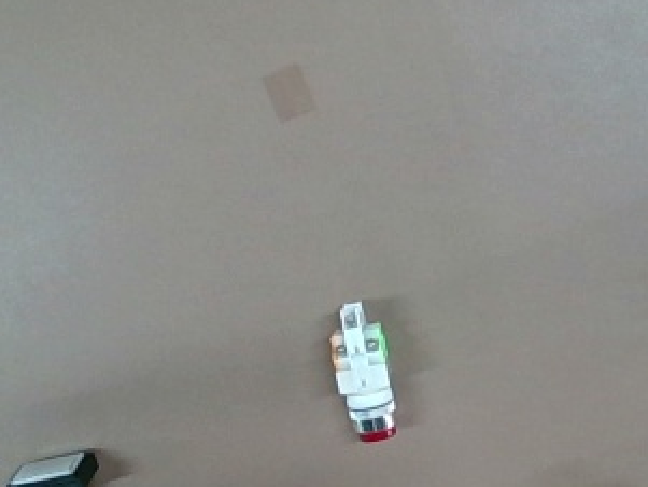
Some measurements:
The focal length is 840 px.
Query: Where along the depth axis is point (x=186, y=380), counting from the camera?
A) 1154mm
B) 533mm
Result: B) 533mm
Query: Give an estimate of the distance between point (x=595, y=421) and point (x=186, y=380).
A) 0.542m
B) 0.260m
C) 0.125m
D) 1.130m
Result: B) 0.260m
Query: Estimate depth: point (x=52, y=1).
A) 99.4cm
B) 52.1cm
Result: B) 52.1cm
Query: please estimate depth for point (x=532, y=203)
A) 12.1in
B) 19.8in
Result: B) 19.8in
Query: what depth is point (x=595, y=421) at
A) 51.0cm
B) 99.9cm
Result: A) 51.0cm
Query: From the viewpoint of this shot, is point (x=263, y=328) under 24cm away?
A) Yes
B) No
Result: B) No
